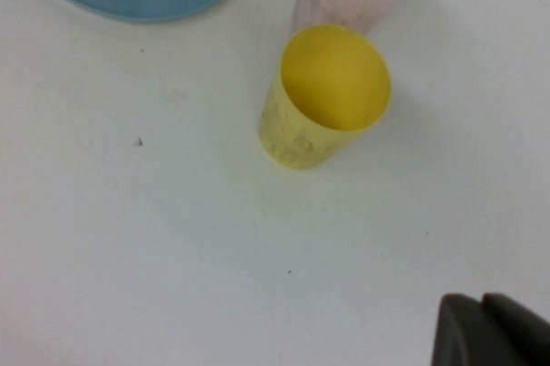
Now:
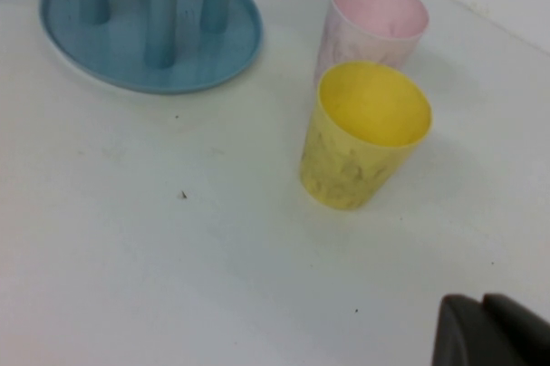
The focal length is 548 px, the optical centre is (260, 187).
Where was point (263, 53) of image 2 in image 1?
out of view
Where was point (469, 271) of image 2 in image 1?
[406, 238]
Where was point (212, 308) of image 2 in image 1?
[154, 258]
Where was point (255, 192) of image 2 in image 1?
[212, 142]
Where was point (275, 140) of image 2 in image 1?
[241, 86]
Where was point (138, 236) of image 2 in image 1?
[90, 180]
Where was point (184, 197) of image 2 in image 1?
[140, 144]
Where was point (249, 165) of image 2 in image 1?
[210, 111]
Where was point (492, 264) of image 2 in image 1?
[429, 233]
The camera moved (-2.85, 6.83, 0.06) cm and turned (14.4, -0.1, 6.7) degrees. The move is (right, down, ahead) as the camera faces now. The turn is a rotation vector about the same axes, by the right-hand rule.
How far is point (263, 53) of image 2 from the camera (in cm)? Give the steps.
Match in image 1: out of view, so can't triangulate
Estimated depth ≈ 49.1 cm
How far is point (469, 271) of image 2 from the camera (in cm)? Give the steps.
Match in image 1: (406, 238)
Lens distortion: small
Corrected for the turn = (406, 238) rotated by (-14.4, 0.1, -6.7) degrees = (428, 364)
Disparity in y = 364 − 271 = 93 px
Pixels from centre = 364 − 187 = 177 px
Depth = (focal length × move down − pixels from centre × move ahead) ÷ disparity = (548 × 6.83 − 177 × 0.06) ÷ 93 = (3742.84 − 10.62) ÷ 93 = 3732.22 ÷ 93 = 40.1 cm
